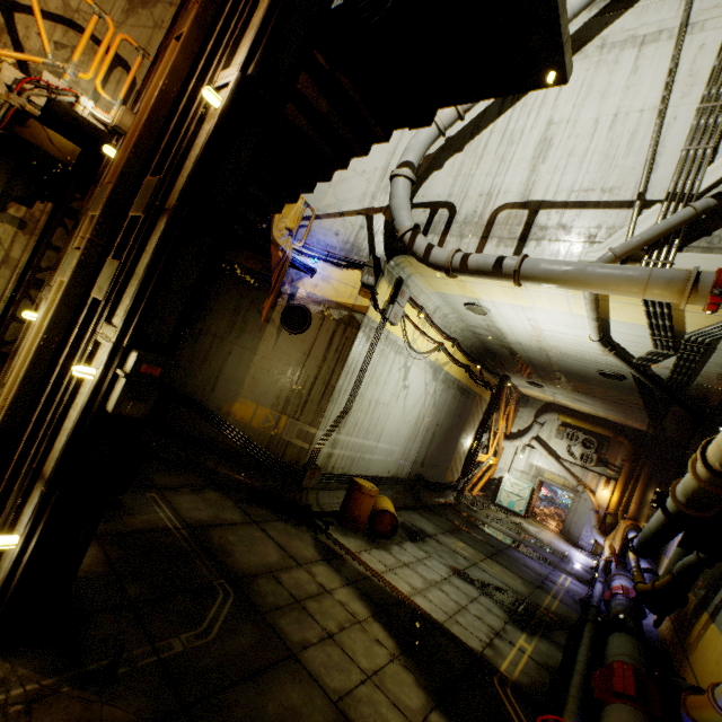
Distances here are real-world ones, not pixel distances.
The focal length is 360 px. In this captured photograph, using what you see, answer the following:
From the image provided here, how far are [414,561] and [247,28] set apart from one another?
34.1 feet

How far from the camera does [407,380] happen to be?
12.2m

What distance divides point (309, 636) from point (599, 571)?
14924 millimetres

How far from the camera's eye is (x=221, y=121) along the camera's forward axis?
3.65 meters

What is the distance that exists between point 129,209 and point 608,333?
1069 cm

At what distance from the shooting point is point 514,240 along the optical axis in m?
7.74

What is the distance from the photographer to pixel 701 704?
13.0 ft

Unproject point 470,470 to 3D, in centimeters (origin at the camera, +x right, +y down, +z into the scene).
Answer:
(602, 602, 1975)

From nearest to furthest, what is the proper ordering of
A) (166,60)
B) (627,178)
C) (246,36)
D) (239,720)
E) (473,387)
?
1. (239,720)
2. (246,36)
3. (166,60)
4. (627,178)
5. (473,387)

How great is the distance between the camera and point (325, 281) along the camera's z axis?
975 centimetres

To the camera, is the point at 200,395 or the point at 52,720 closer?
the point at 52,720

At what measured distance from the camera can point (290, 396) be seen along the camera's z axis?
9516mm

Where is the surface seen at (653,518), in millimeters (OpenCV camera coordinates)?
(6335, 3406, 7812)

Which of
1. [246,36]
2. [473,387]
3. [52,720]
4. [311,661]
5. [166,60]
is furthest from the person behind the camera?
[473,387]

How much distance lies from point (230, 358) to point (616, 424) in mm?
21457

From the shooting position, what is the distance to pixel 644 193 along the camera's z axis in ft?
21.6

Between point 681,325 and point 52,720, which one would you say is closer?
point 52,720

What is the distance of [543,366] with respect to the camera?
14.9 metres

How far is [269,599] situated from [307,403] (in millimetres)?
4724

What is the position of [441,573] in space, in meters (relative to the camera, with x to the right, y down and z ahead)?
(2.00, 5.28, 8.97)

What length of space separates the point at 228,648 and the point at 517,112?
1166 cm

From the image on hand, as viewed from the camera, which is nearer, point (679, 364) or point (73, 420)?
point (73, 420)

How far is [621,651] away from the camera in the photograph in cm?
691
